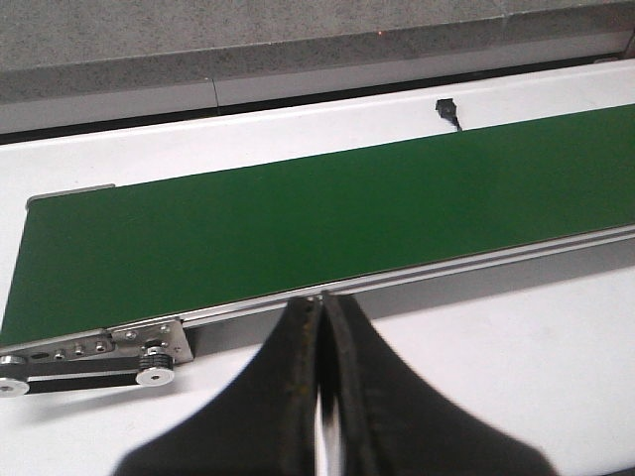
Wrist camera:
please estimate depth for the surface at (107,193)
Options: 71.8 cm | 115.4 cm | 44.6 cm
44.6 cm

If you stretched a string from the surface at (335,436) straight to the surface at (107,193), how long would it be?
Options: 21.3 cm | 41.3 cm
41.3 cm

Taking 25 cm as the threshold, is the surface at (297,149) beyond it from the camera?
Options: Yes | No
Yes

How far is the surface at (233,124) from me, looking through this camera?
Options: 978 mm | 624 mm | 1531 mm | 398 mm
624 mm

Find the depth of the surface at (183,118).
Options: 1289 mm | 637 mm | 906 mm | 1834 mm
637 mm

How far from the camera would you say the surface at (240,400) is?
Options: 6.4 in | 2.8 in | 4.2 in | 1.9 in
2.8 in

